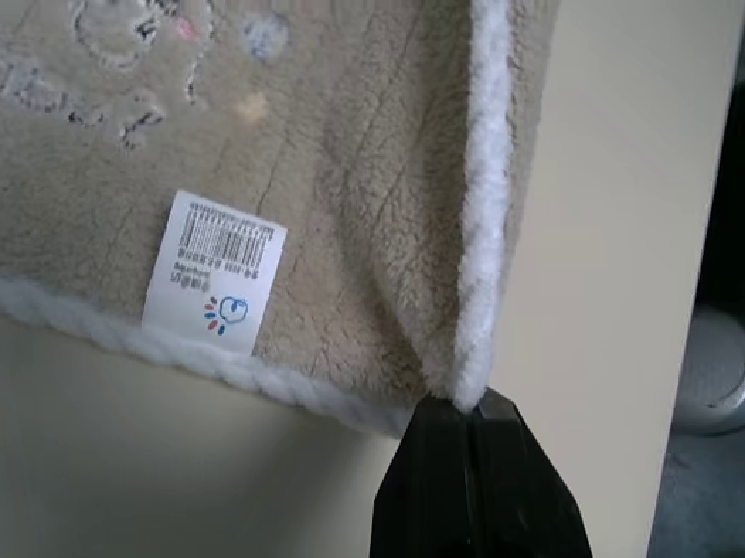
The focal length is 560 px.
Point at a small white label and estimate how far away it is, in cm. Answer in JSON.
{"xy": [218, 255], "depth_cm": 11.8}
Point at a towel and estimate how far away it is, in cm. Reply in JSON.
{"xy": [367, 126], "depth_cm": 12.7}
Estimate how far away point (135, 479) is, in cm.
13.0
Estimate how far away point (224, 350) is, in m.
0.121
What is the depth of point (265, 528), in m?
0.141
